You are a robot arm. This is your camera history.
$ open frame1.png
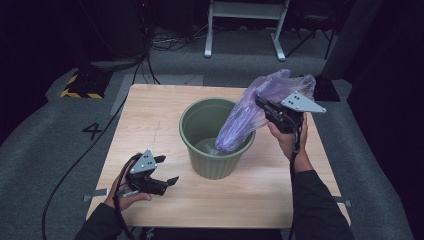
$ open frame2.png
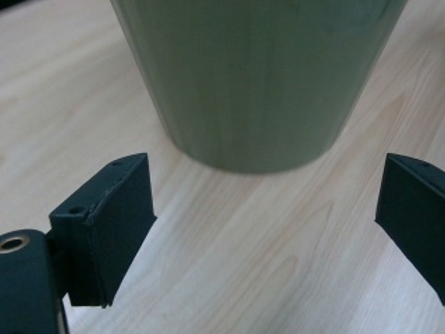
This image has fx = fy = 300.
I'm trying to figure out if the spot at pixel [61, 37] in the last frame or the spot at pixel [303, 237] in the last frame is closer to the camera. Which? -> The spot at pixel [303, 237] in the last frame.
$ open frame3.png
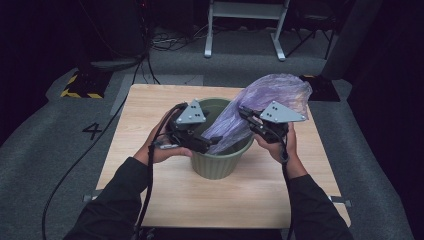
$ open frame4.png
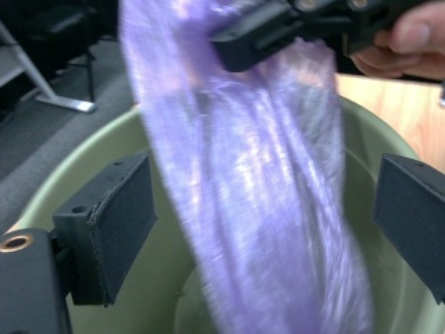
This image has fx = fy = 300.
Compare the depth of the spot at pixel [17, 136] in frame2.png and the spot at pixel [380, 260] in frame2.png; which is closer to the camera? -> The spot at pixel [380, 260] in frame2.png.
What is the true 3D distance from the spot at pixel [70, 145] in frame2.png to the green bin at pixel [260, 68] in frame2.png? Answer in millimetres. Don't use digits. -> One hundred seventy-eight millimetres.
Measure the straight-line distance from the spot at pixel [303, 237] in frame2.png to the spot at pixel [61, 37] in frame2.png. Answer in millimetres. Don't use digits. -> Three hundred fifty-seven millimetres.
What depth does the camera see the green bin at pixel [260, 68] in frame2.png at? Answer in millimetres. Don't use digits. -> One hundred fifty-two millimetres.
